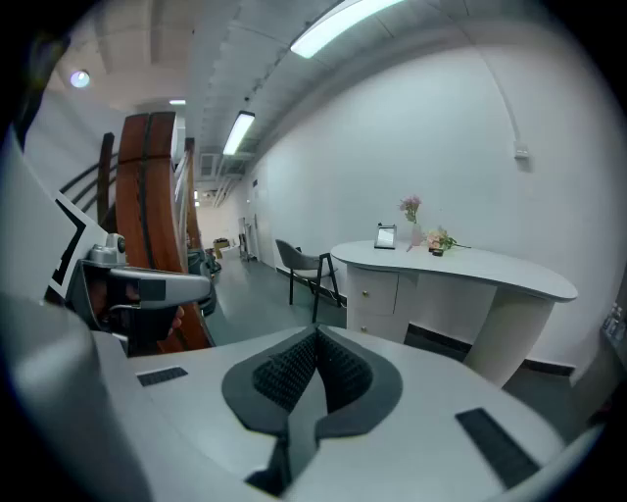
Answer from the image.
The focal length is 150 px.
Find any drawer. Give the pixel, then the depth in cm.
Answer: [381, 287], 63 cm
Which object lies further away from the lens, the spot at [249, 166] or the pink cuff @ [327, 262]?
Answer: I can't find the pink cuff in this picture.
